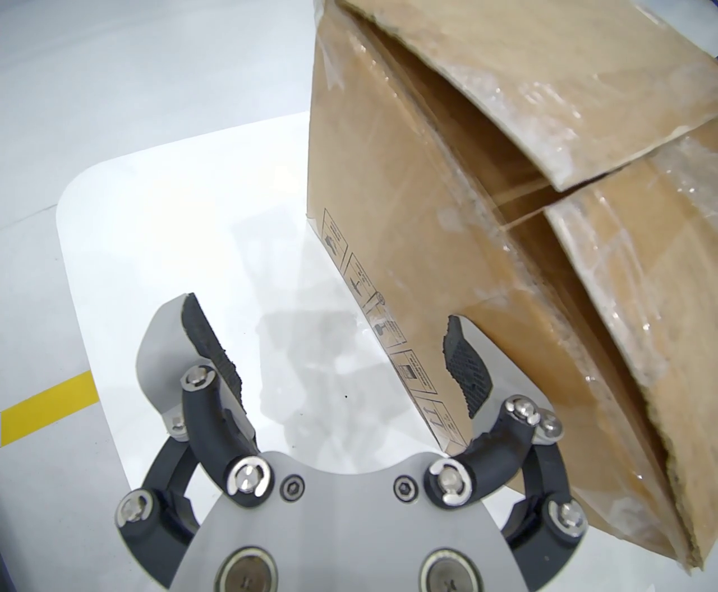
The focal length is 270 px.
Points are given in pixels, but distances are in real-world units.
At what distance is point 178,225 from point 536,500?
0.272m

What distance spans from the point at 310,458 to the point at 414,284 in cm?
15.0

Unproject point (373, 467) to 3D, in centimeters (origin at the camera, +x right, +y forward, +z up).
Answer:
(1.9, 19.8, -12.5)

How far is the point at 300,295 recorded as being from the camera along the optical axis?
0.732 ft

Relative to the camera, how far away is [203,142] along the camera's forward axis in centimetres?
24.5

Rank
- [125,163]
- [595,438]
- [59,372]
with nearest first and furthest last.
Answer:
[595,438] → [59,372] → [125,163]

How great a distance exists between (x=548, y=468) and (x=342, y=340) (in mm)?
162

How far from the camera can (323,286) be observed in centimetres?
22.9

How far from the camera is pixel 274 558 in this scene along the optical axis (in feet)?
0.157

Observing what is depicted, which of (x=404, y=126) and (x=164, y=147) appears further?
(x=164, y=147)

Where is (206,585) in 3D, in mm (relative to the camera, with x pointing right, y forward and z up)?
(-25, 44, -51)

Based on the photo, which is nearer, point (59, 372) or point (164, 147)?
point (59, 372)

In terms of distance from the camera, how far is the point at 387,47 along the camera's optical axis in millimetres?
88

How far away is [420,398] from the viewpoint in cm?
19.6

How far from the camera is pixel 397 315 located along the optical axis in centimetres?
16.6

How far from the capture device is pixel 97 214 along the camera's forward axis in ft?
0.689

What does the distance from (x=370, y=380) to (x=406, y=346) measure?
56 millimetres

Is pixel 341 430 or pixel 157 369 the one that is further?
pixel 341 430

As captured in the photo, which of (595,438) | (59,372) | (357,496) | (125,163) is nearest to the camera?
(357,496)

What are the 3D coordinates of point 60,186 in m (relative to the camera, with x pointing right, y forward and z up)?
(-0.254, 0.217, 0.101)

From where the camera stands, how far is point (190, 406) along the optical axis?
2.80 inches

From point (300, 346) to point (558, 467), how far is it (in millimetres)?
172

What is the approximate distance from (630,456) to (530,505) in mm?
37
